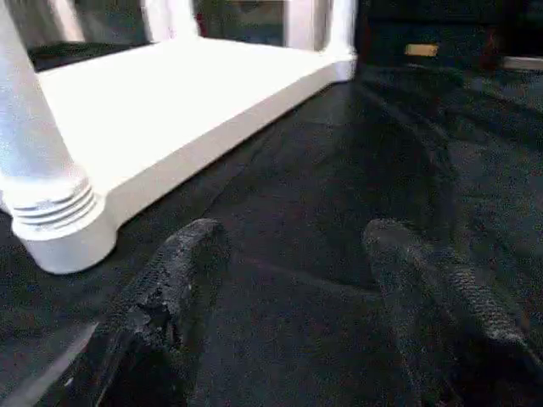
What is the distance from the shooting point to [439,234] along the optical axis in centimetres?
24.2

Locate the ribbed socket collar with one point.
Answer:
(51,208)

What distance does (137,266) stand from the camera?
0.726ft

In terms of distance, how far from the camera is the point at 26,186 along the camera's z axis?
18.3 cm

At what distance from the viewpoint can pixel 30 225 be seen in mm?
193
